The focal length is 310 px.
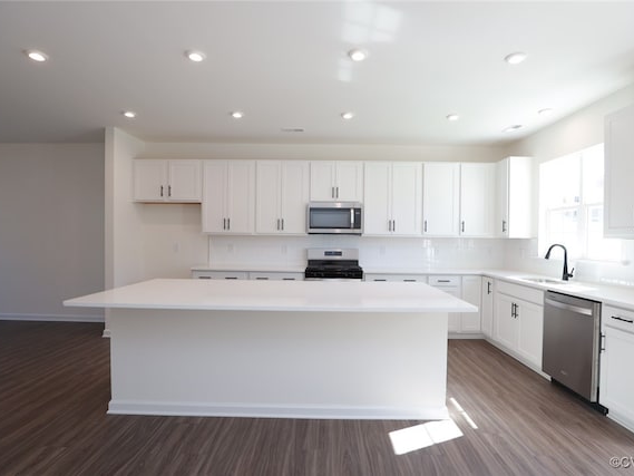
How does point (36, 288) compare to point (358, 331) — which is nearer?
point (358, 331)

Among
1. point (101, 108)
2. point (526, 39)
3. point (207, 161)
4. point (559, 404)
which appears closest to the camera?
point (526, 39)

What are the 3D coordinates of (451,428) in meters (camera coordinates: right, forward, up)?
(0.95, 2.15, -1.34)

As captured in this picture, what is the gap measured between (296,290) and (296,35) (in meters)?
1.82

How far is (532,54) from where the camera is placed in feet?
7.21

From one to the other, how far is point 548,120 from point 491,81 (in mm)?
1454

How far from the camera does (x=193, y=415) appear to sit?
2.32 metres

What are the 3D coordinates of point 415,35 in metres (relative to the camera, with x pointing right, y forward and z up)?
(0.65, 2.03, 1.35)

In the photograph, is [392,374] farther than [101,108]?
No

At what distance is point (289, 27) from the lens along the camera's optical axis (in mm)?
2014

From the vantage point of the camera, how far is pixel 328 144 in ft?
15.2

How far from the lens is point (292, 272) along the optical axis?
4.13 m

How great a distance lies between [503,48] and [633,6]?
0.65 meters

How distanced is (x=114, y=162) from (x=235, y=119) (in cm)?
179

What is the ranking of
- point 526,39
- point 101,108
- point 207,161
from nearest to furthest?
point 526,39 < point 101,108 < point 207,161

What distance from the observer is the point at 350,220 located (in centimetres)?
428

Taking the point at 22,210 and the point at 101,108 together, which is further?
the point at 22,210

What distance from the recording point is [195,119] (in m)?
3.72

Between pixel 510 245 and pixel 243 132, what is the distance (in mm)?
4097

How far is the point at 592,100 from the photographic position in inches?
117

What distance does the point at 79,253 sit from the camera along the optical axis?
489cm

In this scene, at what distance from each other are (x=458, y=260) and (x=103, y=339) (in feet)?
16.6

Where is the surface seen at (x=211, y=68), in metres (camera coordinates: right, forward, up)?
(-0.86, 2.54, 1.38)
